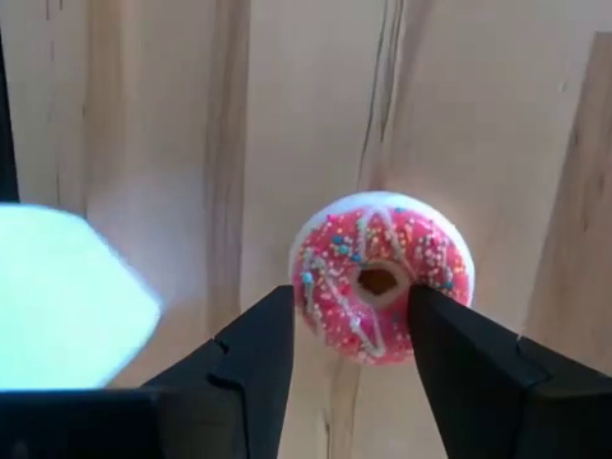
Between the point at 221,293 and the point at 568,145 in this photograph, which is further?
the point at 221,293

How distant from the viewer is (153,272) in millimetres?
153

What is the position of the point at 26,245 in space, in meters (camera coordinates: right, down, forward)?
(-0.083, 0.005, 0.126)

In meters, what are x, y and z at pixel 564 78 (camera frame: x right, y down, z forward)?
(0.064, -0.037, 0.100)

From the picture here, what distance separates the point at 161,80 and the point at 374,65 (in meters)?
0.07

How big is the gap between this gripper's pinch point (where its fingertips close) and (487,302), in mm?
39

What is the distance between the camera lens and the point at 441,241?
0.10 metres

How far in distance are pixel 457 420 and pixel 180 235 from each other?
0.345 ft

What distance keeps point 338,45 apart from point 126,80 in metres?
0.07

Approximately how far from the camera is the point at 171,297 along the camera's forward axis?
15.3 cm

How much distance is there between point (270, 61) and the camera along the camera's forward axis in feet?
0.40

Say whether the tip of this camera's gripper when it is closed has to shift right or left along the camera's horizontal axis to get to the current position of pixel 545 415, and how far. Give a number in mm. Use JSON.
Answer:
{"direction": "right", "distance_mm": 17}

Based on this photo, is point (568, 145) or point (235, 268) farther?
point (235, 268)

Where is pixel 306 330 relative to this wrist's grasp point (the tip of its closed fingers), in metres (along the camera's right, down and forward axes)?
(-0.014, 0.015, 0.031)

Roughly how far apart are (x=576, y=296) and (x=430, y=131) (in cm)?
6.0

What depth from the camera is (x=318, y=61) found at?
11.9cm

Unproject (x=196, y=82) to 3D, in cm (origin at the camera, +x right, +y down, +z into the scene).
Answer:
(-3.4, -4.6, 13.2)

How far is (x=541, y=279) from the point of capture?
11.2cm

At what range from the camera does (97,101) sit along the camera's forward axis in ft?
0.48

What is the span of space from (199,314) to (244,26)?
0.317 ft

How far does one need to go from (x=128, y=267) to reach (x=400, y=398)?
106 millimetres

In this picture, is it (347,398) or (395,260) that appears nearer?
(395,260)

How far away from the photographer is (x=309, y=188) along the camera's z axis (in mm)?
128

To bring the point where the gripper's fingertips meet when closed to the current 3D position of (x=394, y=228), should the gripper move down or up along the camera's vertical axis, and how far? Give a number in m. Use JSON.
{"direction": "up", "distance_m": 0.019}

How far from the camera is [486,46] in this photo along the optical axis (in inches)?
4.11
